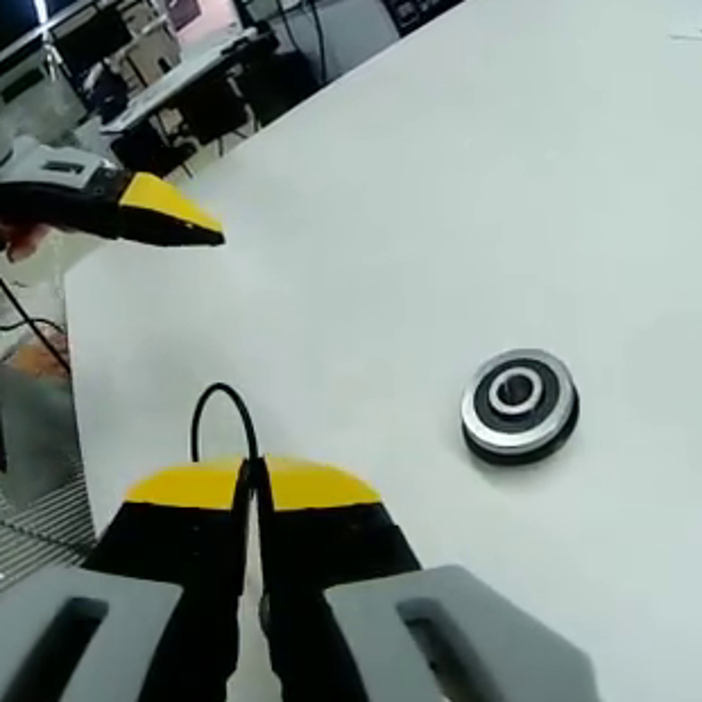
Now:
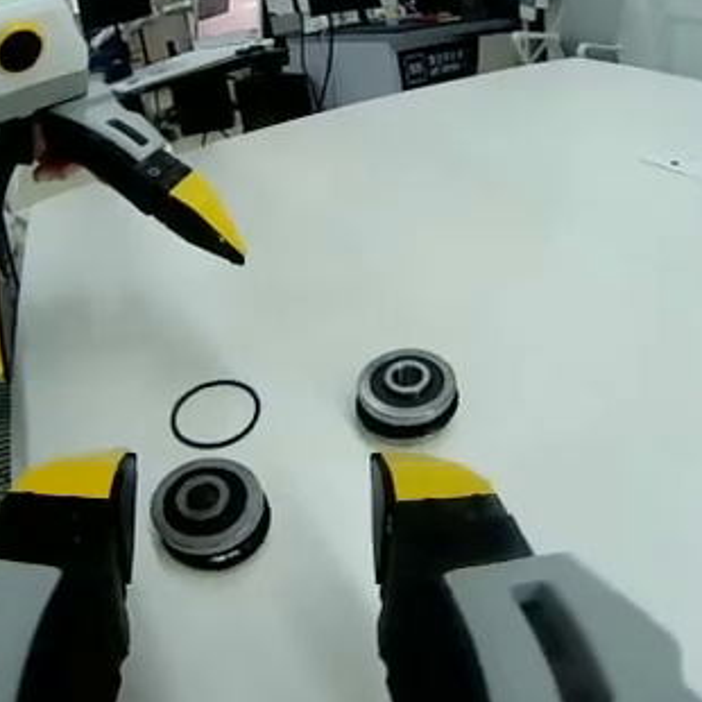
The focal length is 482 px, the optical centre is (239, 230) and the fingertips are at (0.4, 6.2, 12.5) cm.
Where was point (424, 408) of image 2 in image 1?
[541, 427]
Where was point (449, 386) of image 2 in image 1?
[566, 389]
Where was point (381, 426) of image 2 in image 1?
[498, 458]
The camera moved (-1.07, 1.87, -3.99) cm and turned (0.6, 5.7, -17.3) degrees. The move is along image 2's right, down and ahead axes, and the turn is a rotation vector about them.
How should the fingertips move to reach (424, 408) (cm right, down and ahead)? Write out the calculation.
Match in image 1: (541, 427)
Lens distortion: too large to triangulate
Depth by eye ≈ 17.0 cm
Right of the camera ≈ 7.3 cm
Down from the camera ≈ 7.0 cm
From the fingertips = (right, down, depth) − fingertips = (7.3, 7.0, 17.0) − (0.4, 6.2, 12.5) = (6.9, 0.8, 4.5) cm
Between the fingers? no
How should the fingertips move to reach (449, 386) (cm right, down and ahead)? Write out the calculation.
Match in image 1: (566, 389)
Lens distortion: too large to triangulate
Depth by eye ≈ 17.6 cm
Right of the camera ≈ 8.6 cm
Down from the camera ≈ 6.4 cm
From the fingertips = (right, down, depth) − fingertips = (8.6, 6.4, 17.6) − (0.4, 6.2, 12.5) = (8.2, 0.2, 5.1) cm
Between the fingers? no
